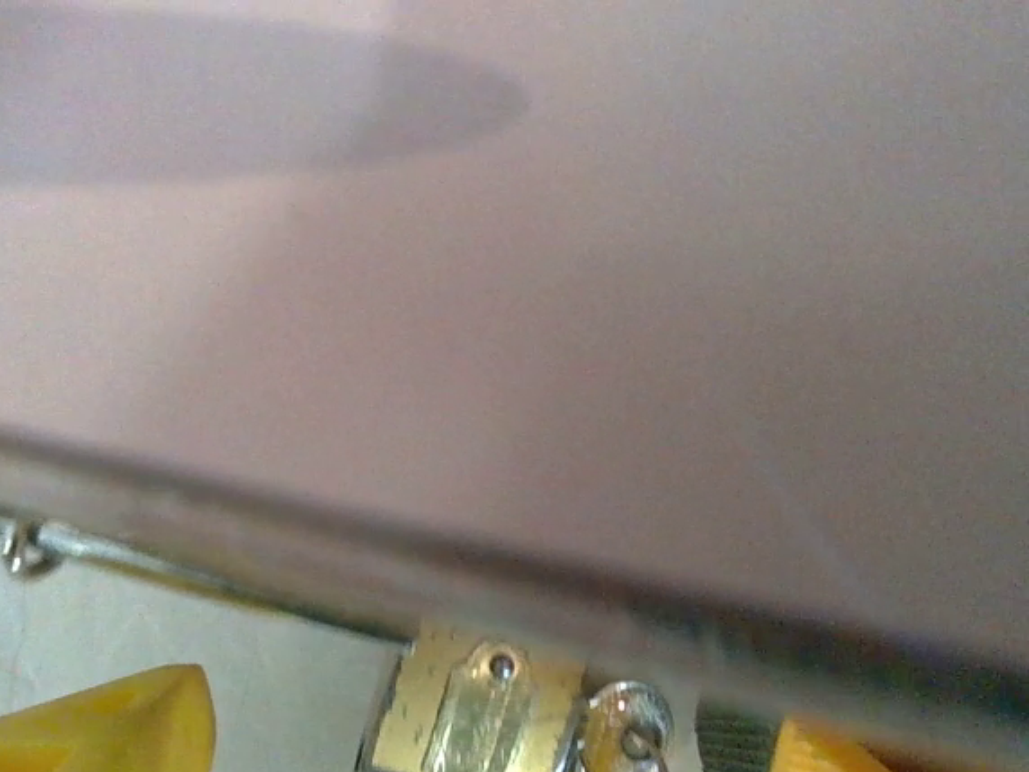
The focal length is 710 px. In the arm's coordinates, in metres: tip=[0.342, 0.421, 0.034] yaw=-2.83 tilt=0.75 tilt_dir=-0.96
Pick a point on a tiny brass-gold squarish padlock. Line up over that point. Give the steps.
Tiny brass-gold squarish padlock: at (463, 738)
Where the gripper would land: (485, 688)
Error right in the picture ≈ -0.003 m
Error up in the picture ≈ -0.007 m
Picture right, in the arm's axes = (cos(yaw), sin(yaw)) = (cos(-2.83), sin(-2.83)) = (-0.952, -0.307)
Picture up, in the arm's axes = (-sin(yaw), cos(yaw)) = (0.307, -0.952)
Move = error right × picture right + error up × picture up = -0.003 × (-0.952, -0.307) + (-0.007) × (0.307, -0.952) = (0.001, 0.008) m
New position = tip + move = (0.342, 0.421) + (0.001, 0.008) = (0.343, 0.429) m
Distance to move = √(0.001² + 0.008²) = 0.008 m
Lined up to begin with (within 0.02 m)? 0.008 < 0.02, so yes
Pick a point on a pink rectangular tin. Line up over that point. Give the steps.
Pink rectangular tin: at (510, 269)
Where the gripper would land: (485, 688)
Error right in the picture ≈ 0.007 m
Error up in the picture ≈ 0.068 m
Picture right, in the arm's axes = (cos(yaw), sin(yaw)) = (cos(-2.83), sin(-2.83)) = (-0.952, -0.307)
Picture up, in the arm's axes = (-sin(yaw), cos(yaw)) = (0.307, -0.952)
Move = error right × picture right + error up × picture up = 0.007 × (-0.952, -0.307) + 0.068 × (0.307, -0.952) = (0.014, -0.067) m
New position = tip + move = (0.342, 0.421) + (0.014, -0.067) = (0.356, 0.354) m
Distance to move = √(0.014² + (-0.067)²) = 0.068 m
Lined up to begin with (within 0.02 m)? 0.068 ≥ 0.02, so no
